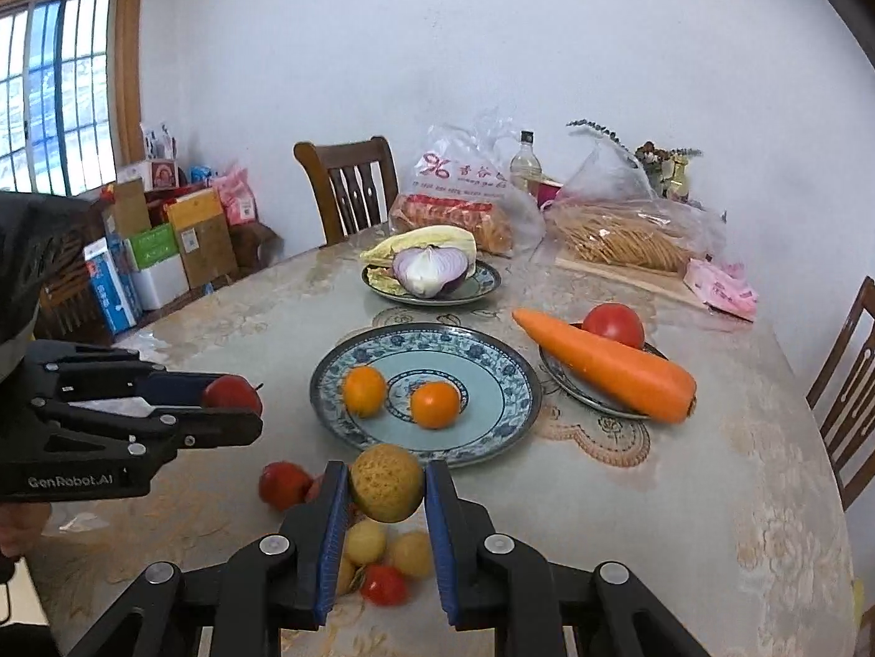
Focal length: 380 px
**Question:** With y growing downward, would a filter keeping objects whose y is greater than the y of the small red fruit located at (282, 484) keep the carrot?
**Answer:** no

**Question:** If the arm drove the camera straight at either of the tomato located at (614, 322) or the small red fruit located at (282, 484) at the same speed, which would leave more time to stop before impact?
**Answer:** the tomato

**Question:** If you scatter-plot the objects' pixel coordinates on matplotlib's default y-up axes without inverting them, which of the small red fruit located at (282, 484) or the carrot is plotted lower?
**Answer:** the carrot

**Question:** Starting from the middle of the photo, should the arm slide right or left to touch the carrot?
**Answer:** right

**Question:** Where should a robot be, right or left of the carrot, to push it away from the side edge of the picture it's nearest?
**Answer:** right

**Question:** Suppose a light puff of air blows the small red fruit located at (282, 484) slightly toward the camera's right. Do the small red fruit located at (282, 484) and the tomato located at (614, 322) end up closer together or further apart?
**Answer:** closer together

